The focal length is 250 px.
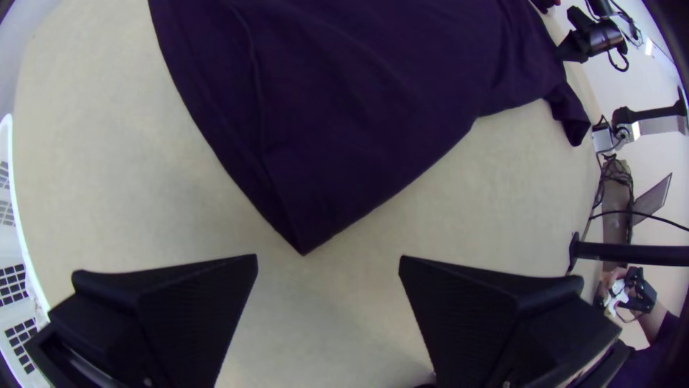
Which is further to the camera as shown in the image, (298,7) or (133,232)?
(298,7)

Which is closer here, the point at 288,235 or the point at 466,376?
the point at 466,376

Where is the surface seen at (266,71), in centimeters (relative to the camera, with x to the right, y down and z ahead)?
(-4.2, -8.9, 15.3)

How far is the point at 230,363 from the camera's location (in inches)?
5.58

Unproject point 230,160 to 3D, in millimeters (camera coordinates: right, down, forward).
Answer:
(-62, -24, 148)

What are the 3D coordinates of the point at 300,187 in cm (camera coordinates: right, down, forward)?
(-1.7, -0.7, 15.7)

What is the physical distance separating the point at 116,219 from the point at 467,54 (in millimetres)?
349

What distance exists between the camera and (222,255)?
5.74 inches

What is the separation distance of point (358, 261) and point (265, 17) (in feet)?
0.65

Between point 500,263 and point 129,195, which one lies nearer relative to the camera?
point 129,195

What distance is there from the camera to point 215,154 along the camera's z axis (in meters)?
0.15

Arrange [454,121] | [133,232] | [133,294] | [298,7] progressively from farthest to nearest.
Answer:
[454,121] → [298,7] → [133,232] → [133,294]

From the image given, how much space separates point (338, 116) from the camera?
0.16 m

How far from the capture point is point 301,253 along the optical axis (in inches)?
6.18

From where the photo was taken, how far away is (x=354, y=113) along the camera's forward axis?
16.6cm

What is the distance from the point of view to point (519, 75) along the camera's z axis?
8.59 inches

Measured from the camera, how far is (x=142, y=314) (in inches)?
1.48

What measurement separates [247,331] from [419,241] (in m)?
0.14

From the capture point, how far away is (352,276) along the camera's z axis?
16.4 cm

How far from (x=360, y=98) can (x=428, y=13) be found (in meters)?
0.15

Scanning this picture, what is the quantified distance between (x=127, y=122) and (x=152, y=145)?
3.4 centimetres

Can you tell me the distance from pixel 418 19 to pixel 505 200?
7.91 inches

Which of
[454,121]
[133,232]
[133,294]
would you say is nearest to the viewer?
[133,294]
